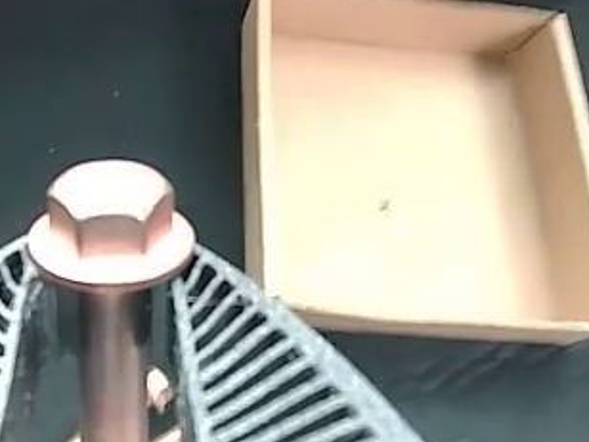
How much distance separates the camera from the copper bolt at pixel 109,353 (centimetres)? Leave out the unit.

12.5

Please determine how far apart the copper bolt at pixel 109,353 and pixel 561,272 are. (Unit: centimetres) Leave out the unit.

42.1

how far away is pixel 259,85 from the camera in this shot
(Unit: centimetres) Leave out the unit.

47.2

